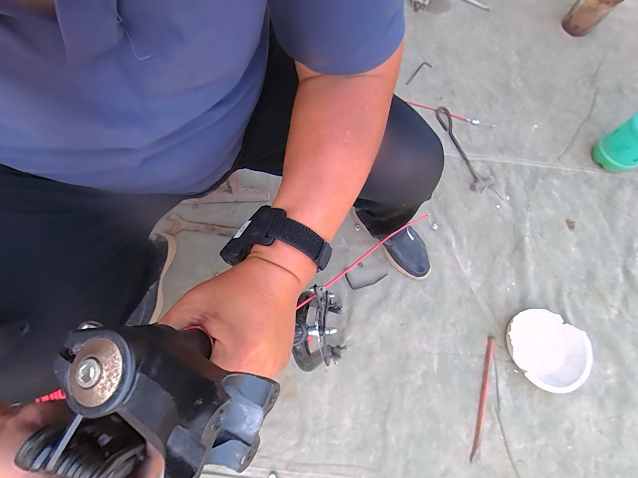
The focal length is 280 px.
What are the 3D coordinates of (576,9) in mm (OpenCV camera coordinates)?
(957, -852, 1034)

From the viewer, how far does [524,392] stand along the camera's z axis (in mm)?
654

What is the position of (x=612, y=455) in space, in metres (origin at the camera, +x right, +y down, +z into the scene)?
(0.647, 0.478, 0.613)

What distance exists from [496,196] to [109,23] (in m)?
0.901

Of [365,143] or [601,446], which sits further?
[601,446]

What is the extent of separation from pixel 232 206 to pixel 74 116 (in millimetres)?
624

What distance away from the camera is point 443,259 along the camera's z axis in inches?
29.63

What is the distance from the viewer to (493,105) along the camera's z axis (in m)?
0.924

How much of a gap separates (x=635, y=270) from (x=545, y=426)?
452 mm

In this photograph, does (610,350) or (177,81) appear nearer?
(177,81)

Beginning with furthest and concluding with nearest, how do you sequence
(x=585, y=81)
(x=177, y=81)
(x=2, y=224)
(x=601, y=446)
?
1. (x=585, y=81)
2. (x=601, y=446)
3. (x=2, y=224)
4. (x=177, y=81)

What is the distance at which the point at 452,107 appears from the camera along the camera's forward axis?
913 mm

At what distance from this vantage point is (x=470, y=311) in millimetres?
710

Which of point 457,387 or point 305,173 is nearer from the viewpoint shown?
point 305,173

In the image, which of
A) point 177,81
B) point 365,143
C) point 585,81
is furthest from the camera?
point 585,81

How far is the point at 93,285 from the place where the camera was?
35.6cm

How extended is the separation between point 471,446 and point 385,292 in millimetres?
383

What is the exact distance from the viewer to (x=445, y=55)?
991mm

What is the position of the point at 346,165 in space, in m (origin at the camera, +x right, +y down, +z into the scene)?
(0.024, -0.064, 0.243)

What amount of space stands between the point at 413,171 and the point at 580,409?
74.5cm

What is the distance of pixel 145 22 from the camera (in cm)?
15.7

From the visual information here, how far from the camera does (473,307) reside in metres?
0.715

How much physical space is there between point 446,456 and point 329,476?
263 mm
